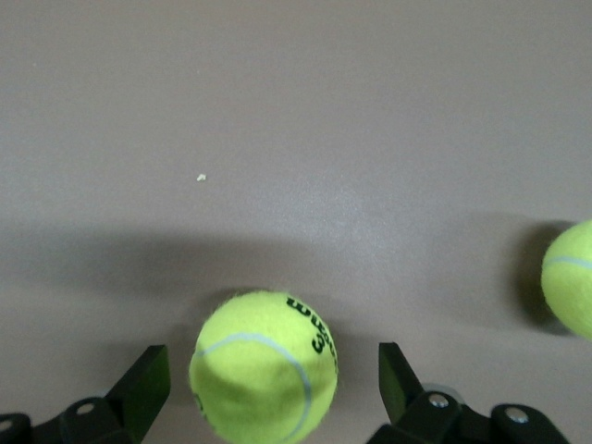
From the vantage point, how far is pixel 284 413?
14.5 cm

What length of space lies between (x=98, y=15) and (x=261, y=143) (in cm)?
11.9

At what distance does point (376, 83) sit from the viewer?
0.212m

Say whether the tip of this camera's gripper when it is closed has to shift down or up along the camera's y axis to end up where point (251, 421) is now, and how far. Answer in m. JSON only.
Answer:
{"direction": "down", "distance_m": 0.021}

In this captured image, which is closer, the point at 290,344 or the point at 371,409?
the point at 290,344

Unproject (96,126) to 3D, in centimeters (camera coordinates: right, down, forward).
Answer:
(-11.3, -5.4, 19.9)

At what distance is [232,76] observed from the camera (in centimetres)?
20.6

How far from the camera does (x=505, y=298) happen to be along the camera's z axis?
8.18 inches

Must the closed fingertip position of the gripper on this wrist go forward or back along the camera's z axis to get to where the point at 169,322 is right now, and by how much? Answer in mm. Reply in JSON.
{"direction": "forward", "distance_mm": 30}

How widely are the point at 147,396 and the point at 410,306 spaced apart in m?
0.141

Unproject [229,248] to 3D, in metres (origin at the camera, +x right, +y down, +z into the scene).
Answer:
(-0.038, 0.014, 0.199)

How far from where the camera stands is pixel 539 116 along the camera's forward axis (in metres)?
0.218

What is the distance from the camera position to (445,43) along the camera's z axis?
8.54 inches

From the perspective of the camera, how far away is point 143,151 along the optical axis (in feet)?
0.656

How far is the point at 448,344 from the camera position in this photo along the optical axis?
20.3cm

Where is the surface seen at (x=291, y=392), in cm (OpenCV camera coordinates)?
(-0.3, 6.9, 14.6)

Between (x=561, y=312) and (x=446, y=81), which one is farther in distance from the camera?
(x=446, y=81)

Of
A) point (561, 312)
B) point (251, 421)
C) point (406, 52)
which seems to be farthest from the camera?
point (406, 52)

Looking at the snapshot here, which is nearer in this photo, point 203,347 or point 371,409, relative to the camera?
point 203,347

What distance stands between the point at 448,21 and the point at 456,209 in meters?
0.116

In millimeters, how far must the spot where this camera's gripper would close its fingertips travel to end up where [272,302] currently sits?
23

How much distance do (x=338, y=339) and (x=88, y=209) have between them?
0.156 metres

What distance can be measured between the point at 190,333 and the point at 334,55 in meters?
0.180

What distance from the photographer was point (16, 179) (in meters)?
0.194

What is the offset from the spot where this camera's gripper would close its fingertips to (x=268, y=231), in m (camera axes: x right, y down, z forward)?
(-0.006, -0.055, 0.038)

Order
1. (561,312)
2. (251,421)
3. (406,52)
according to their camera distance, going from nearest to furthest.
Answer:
(251,421)
(561,312)
(406,52)

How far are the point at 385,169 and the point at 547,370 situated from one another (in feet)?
0.493
